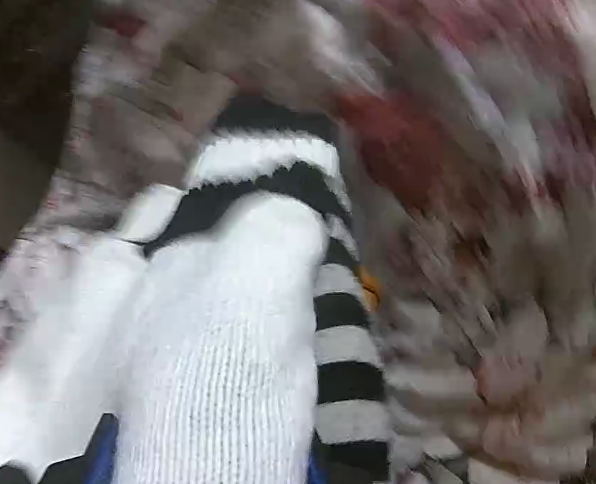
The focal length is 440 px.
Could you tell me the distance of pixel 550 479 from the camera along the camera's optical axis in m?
0.162

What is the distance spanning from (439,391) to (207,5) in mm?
302

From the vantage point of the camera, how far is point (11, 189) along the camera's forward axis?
78.4 cm

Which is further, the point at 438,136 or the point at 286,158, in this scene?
the point at 438,136

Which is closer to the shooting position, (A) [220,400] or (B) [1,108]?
(A) [220,400]

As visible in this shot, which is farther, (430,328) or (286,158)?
(430,328)

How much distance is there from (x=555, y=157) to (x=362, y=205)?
0.393ft

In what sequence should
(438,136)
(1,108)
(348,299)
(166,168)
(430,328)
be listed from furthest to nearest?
(1,108) → (166,168) → (430,328) → (438,136) → (348,299)

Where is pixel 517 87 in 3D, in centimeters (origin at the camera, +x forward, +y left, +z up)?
(17.6, -10.4, 7.4)

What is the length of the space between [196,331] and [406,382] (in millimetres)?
169

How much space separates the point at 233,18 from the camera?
0.288 metres

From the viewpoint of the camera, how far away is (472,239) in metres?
0.207

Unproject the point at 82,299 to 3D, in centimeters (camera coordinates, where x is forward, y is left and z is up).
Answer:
(19.0, 10.3, -2.6)

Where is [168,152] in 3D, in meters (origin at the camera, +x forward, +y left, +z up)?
(0.355, 0.106, 0.079)

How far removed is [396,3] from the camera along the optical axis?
214mm

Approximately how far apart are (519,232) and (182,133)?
0.263 meters

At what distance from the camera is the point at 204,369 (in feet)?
0.349

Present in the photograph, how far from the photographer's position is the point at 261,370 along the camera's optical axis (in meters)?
0.109

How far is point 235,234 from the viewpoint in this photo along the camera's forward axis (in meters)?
0.144

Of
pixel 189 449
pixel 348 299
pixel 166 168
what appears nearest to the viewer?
pixel 189 449

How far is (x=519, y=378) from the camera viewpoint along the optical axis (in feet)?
0.609

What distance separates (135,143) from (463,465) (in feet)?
1.166

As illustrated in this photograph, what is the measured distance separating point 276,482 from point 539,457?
6.10 inches
